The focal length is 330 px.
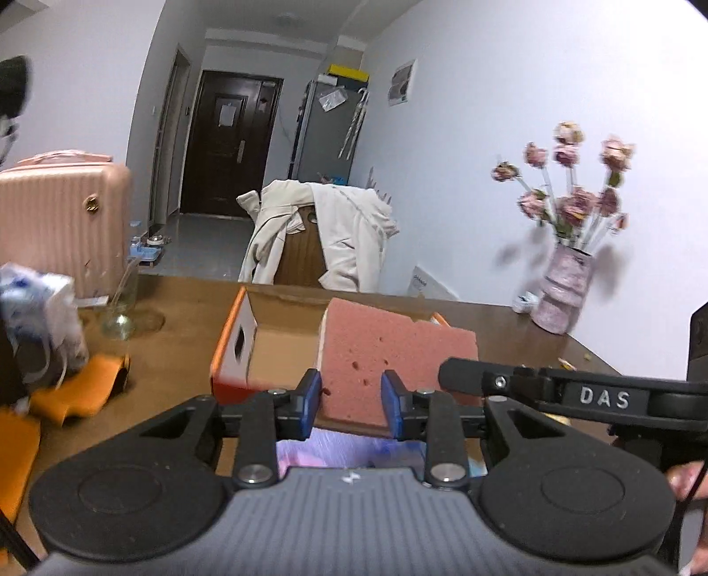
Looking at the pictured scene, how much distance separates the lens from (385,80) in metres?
2.335

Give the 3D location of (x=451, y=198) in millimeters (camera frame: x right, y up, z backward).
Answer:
(466, 460, -1473)

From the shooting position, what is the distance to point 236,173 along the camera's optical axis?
4.202m

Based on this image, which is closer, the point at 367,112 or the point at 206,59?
the point at 367,112

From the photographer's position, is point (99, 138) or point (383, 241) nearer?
point (383, 241)

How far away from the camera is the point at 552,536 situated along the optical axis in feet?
0.117

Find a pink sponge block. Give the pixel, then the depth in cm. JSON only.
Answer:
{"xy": [376, 355], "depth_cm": 16.6}

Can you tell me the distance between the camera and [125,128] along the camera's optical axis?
185.3cm

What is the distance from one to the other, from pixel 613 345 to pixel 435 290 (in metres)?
0.934

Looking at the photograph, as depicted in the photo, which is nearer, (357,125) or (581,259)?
(581,259)

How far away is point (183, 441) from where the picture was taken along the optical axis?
6.7cm

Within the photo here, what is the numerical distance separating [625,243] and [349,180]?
104.73 inches

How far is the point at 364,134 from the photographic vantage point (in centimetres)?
272.4

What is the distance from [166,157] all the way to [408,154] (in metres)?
2.950

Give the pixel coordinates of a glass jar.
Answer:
(120, 310)

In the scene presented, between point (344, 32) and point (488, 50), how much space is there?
2.476 metres

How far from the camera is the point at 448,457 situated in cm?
6.6

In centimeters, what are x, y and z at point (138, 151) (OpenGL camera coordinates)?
(-183.8, 123.6, -220.3)

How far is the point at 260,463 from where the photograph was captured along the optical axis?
64mm
